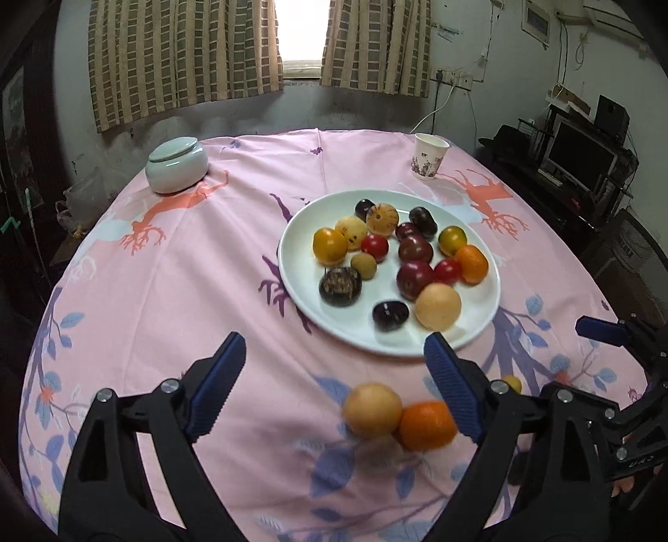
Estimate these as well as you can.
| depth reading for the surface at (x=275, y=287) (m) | 0.262 |
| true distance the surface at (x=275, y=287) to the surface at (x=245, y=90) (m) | 0.922 |
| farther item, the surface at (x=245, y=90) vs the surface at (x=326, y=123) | surface at (x=326, y=123) |
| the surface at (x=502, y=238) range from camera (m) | 0.348 |
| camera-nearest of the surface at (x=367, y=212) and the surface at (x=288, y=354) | surface at (x=288, y=354) |
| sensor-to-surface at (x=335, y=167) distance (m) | 0.487 |
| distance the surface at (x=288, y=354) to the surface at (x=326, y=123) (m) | 1.099 |
